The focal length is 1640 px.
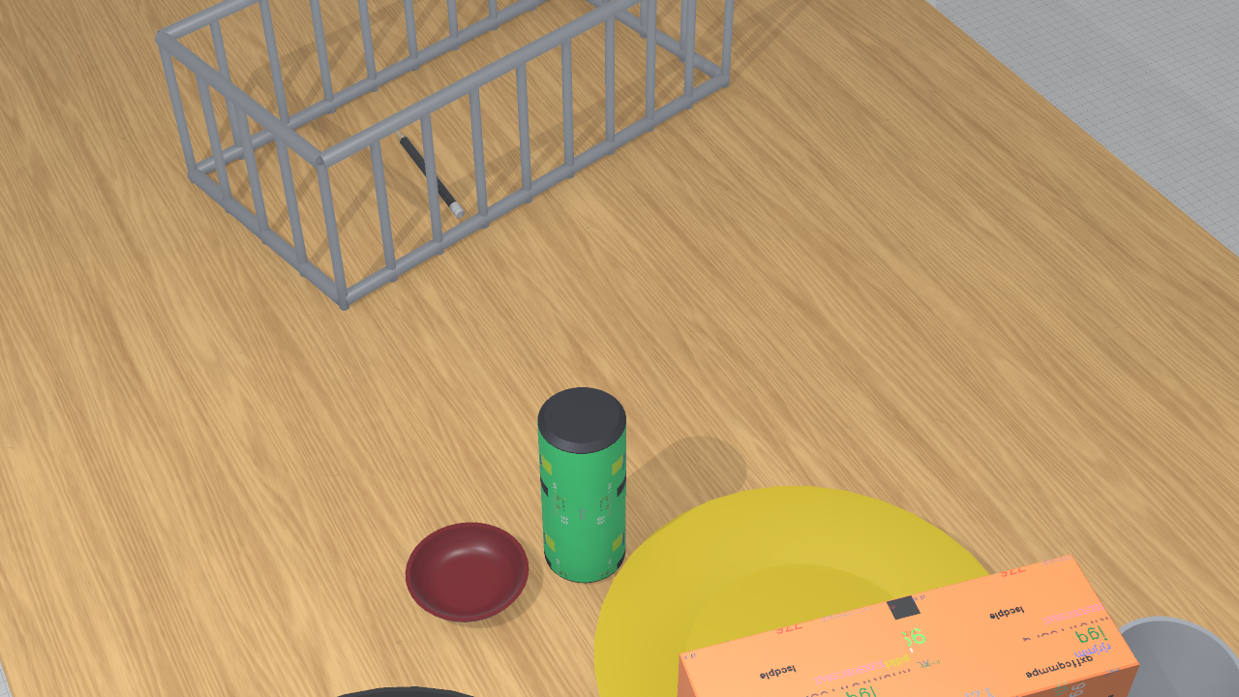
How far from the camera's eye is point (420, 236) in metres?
1.29

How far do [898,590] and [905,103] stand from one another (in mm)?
524

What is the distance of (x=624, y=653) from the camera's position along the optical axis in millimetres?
1001

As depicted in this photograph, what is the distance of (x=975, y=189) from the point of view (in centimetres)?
133.2

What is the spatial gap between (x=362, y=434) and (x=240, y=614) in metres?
0.16

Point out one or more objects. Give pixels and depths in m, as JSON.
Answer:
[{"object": "pencil", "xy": [420, 165], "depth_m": 1.342}, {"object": "bowl", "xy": [467, 571], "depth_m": 1.056}]

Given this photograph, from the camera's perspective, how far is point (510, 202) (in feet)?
4.27

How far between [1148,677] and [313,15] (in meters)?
0.82

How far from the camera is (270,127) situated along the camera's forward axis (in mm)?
1158

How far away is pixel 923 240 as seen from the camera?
1288 millimetres

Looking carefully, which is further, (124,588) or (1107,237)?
(1107,237)

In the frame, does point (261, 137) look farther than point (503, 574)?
Yes

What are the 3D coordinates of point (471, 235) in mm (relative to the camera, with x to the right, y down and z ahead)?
(-116, -89, 1292)

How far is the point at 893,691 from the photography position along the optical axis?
0.67 metres

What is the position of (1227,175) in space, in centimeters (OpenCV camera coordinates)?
(91.9, -26.1, 248.5)

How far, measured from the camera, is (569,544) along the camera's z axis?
1.02m

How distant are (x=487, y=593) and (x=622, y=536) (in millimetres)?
93

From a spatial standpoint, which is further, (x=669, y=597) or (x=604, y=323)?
(x=604, y=323)
